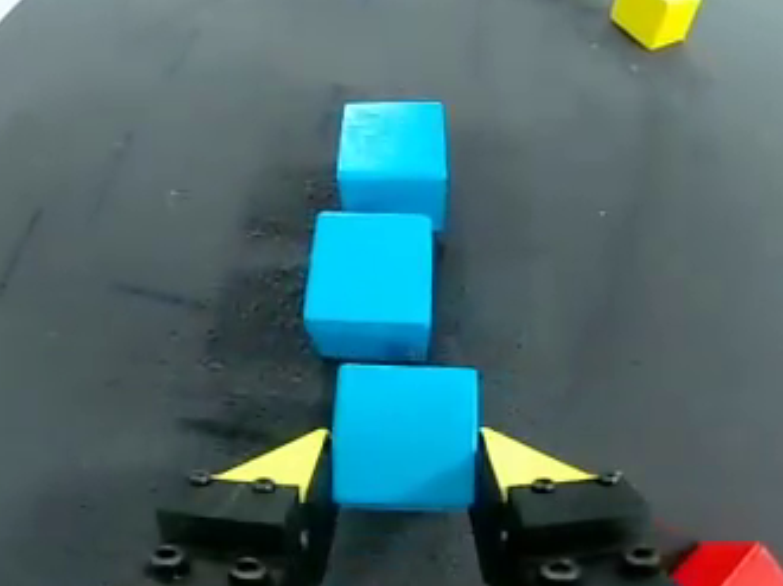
the end cube real width: 32 mm.
measured depth of the end cube: 100 mm.
